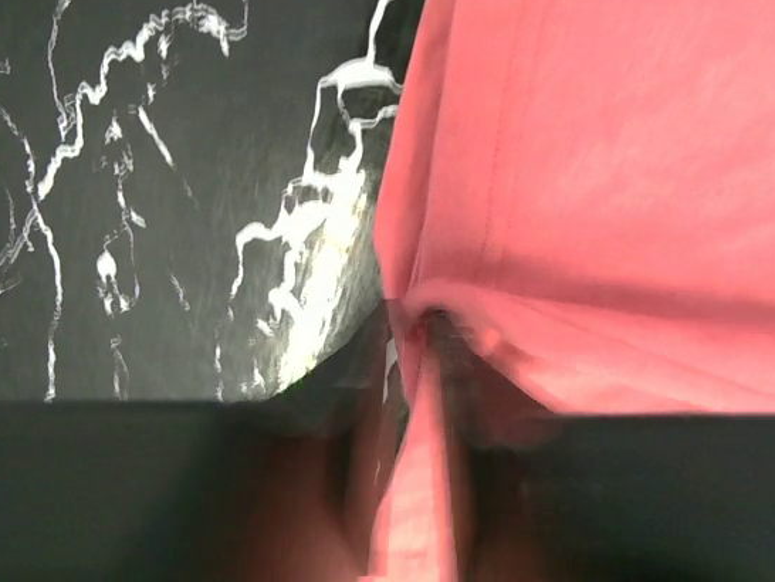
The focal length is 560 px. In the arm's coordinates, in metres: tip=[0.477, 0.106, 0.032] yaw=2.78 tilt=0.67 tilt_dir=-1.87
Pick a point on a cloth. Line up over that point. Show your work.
Cloth: at (626, 185)
Spot straight below the gripper: (413, 309)
Error right in the picture ≈ 0.058 m
Error up in the picture ≈ 0.036 m
Picture right, in the arm's axes = (cos(yaw), sin(yaw)) = (cos(2.78), sin(2.78)) = (-0.935, 0.354)
Picture up, in the arm's axes = (-sin(yaw), cos(yaw)) = (-0.354, -0.935)
Move = error right * picture right + error up * picture up = 0.058 * (-0.935, 0.354) + 0.036 * (-0.354, -0.935) = (-0.067, -0.013) m
New position = tip + move = (0.477, 0.106) + (-0.067, -0.013) = (0.410, 0.093) m
Distance to move = sqrt((-0.067)^2 + (-0.013)^2) = 0.068 m
Already lined up (within 0.02 m)? 0.068 >= 0.02, so no
